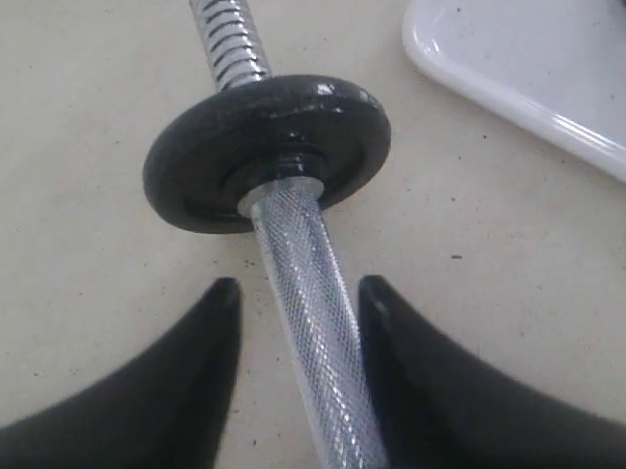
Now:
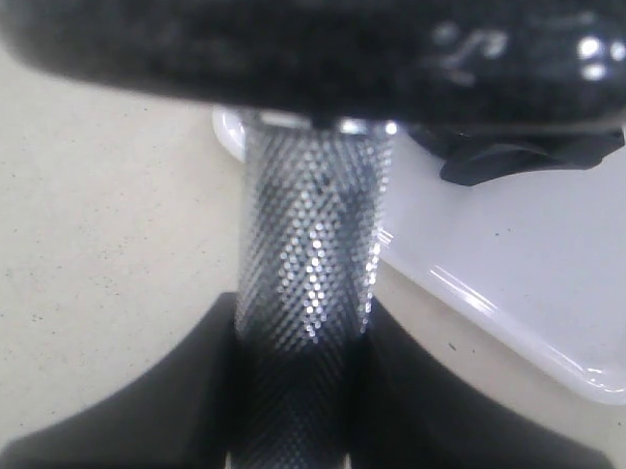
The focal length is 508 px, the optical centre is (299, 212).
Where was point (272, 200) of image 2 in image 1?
moved
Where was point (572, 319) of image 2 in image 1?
out of view
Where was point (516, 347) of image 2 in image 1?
out of view
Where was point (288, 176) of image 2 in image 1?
moved
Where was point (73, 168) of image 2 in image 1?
hidden
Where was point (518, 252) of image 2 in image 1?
out of view
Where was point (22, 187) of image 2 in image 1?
hidden
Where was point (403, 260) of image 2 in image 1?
out of view
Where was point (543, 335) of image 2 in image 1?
out of view
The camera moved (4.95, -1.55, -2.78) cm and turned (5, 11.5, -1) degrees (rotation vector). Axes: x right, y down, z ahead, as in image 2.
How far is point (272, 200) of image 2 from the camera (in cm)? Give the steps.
In image 1: it moved, so can't triangulate
Depth by eye ~ 8.5 cm
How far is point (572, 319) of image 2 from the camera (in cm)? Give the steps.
In image 1: out of view, so can't triangulate
Depth by eye ~ 25.9 cm
